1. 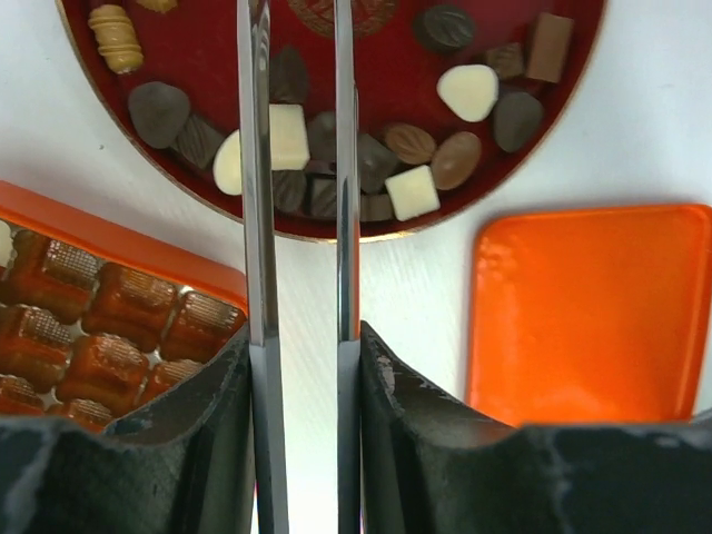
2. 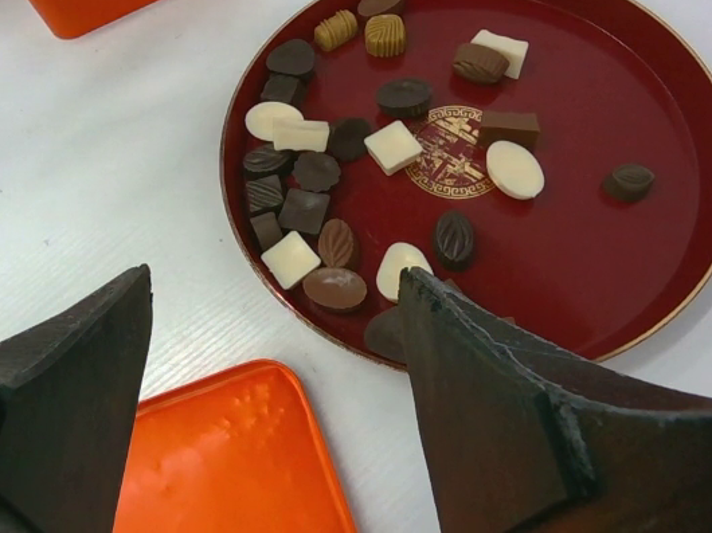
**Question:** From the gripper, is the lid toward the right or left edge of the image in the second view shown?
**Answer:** Left

